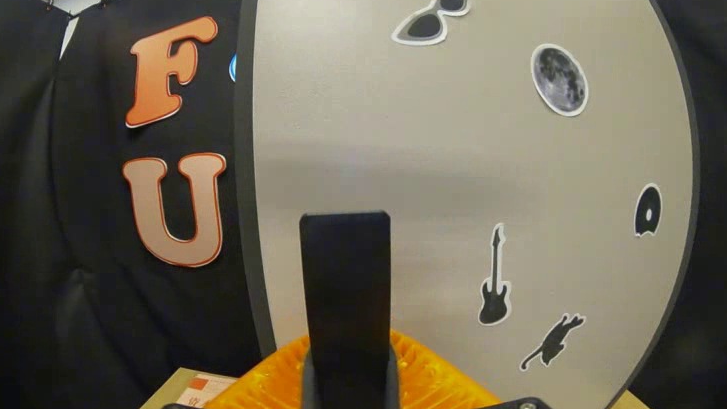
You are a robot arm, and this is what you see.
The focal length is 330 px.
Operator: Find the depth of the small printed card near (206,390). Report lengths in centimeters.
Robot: 46.9 cm
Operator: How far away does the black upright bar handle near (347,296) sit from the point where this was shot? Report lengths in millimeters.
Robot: 123 mm
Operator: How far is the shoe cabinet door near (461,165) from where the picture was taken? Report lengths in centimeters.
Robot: 15.9 cm
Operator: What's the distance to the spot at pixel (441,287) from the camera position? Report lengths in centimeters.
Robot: 16.7 cm
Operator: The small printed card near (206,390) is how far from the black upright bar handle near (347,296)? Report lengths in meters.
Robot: 0.577 m
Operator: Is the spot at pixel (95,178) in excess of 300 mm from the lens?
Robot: yes
